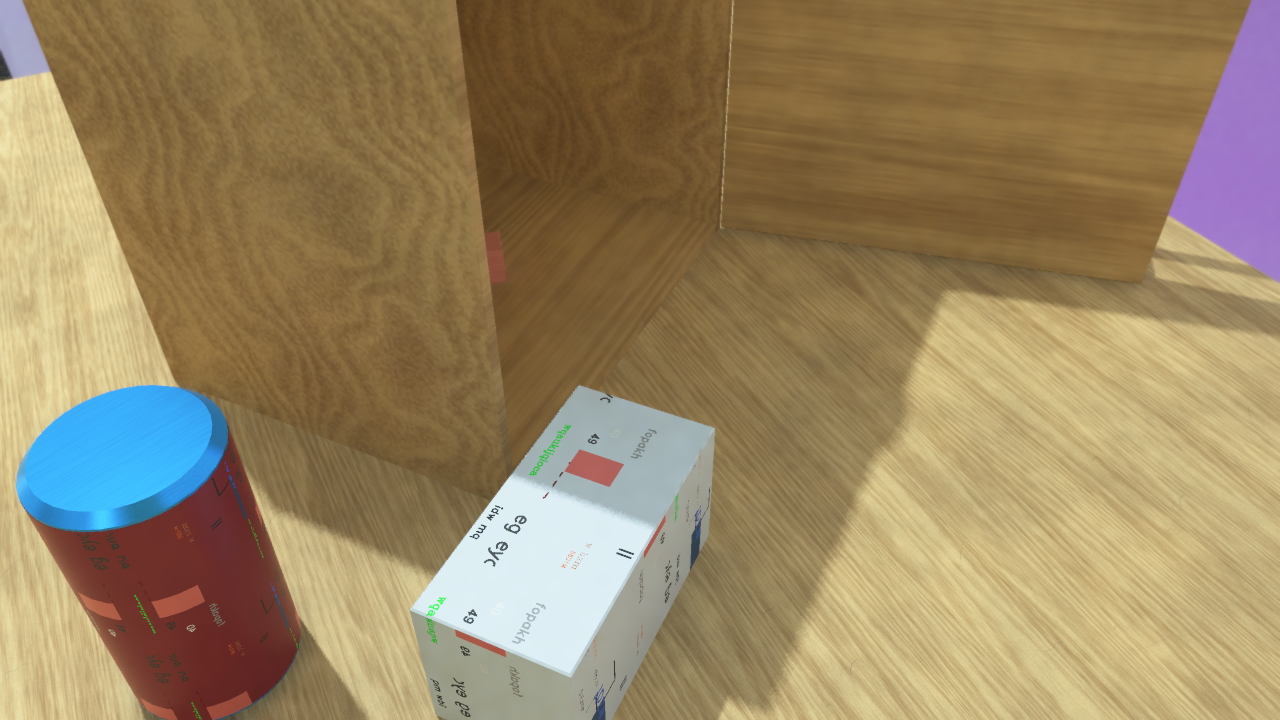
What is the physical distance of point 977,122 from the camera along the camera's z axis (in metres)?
0.568

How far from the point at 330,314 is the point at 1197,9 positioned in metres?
0.433

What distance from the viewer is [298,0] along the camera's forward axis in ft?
1.154

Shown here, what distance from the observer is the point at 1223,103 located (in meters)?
2.435

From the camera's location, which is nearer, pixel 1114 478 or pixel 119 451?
pixel 119 451

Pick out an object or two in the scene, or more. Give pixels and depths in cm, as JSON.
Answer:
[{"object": "can", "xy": [164, 548], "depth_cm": 33.7}]

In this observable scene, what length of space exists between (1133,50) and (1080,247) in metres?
0.119

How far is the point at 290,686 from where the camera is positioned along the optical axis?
414 mm

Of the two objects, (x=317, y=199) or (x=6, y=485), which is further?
(x=6, y=485)

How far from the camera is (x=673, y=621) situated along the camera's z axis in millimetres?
436

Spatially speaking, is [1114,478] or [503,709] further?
[1114,478]

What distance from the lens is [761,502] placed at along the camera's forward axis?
485 millimetres

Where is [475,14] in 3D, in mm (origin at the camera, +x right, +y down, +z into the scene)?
(-100, -209, 633)

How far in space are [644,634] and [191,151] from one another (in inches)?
10.55

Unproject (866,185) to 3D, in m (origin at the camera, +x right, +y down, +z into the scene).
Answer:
(0.132, -0.102, 0.609)

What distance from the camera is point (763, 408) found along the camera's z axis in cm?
53.3

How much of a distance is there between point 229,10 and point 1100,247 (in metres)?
0.472

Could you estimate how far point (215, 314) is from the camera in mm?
493
